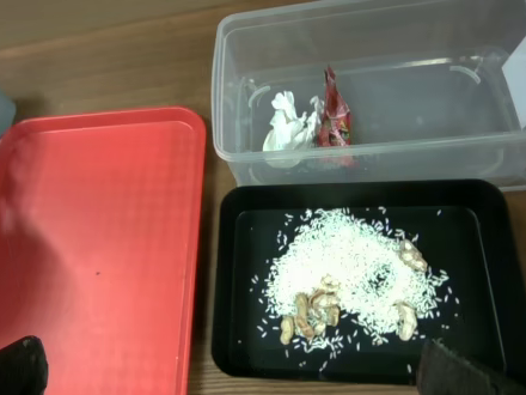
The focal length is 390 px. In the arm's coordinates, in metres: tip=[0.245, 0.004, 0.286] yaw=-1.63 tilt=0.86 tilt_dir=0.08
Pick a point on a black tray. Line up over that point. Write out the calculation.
Black tray: at (465, 235)
Spot straight below the gripper: (279, 379)
Offset right in the image ≈ 0.190 m
Offset up in the image ≈ 0.134 m
Image right, in the arm's axes = (cos(yaw), sin(yaw)) = (cos(-1.63), sin(-1.63)) = (-0.059, -0.998)
Image up, in the arm's axes = (-sin(yaw), cos(yaw)) = (0.998, -0.059)
Move = offset right × image right + offset up × image up = 0.190 × (-0.059, -0.998) + 0.134 × (0.998, -0.059) = (0.123, -0.198) m
New position = tip + move = (0.245, 0.004) + (0.123, -0.198) = (0.368, -0.194) m
Length of the move = √(0.123² + (-0.198)²) = 0.233 m
Already lined up (within 0.02 m)? 0.233 ≥ 0.02, so no
